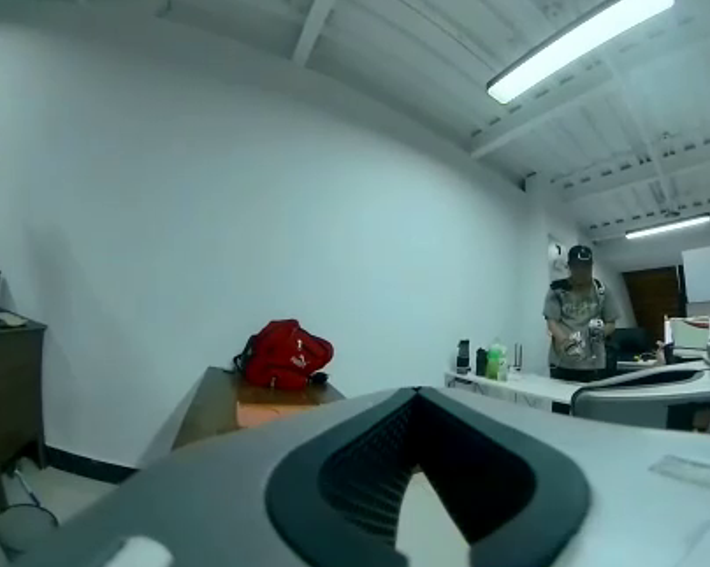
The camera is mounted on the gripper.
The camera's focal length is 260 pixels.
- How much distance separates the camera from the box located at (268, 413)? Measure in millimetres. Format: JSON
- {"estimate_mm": 671}
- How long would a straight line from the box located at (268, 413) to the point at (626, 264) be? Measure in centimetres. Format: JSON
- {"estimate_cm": 549.1}
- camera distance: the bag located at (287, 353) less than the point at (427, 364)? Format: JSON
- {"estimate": true}
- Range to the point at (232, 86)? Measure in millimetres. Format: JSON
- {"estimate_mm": 1353}
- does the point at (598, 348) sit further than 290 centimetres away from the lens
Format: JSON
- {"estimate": false}
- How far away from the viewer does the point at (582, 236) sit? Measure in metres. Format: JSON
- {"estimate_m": 3.179}
